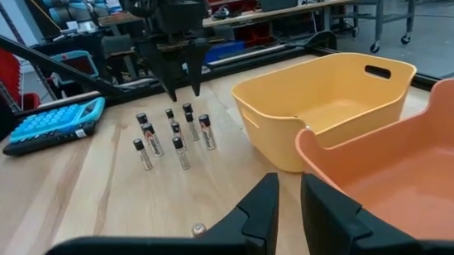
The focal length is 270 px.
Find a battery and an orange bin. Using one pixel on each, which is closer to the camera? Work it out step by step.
Battery: pixel (150, 137), depth: about 36.2 cm
Orange bin: pixel (433, 171), depth: about 26.5 cm
Comparison: 26.5 < 36.2
Closer to the camera: orange bin
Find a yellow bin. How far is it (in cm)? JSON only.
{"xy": [336, 93], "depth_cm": 42.3}
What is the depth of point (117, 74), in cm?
254.5
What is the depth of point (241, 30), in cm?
329.1
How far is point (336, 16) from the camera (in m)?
3.68
